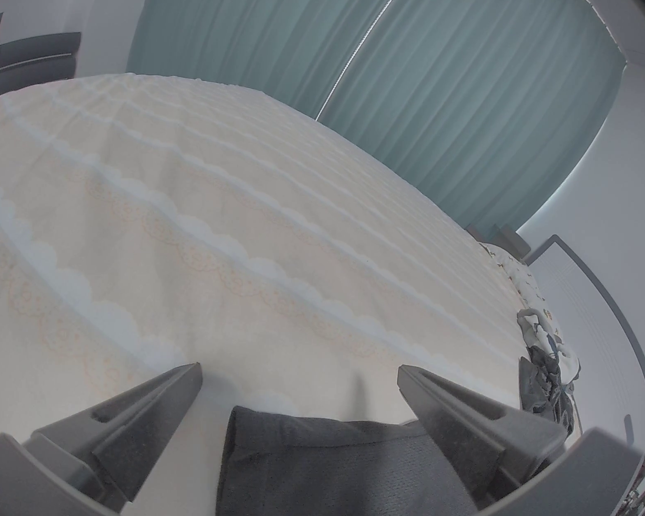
[request] Distance, point x=298, y=191 to point x=490, y=207?
Options: 380mm | 1053mm | 633mm | 1753mm
[reply] 1753mm
[request] Estimate how far point x=459, y=137 lies from point x=214, y=376 in the physical scene.
Options: 3017mm | 1616mm
[reply] 1616mm
[request] distance point x=479, y=196 and point x=462, y=317
Options: 3010mm | 5967mm | 1519mm
[reply] 1519mm
[request] I need to know which of point x=459, y=137 and point x=462, y=317 is farther from the camera.
Options: point x=459, y=137 | point x=462, y=317
[reply] point x=459, y=137
[request] Is point x=479, y=196 nearer to the point the photo was taken from than point x=214, y=376?
Options: Yes | No
[reply] No
[request] Which is the more distant of point x=490, y=207 and point x=298, y=191?
Options: point x=490, y=207 | point x=298, y=191
[reply] point x=490, y=207
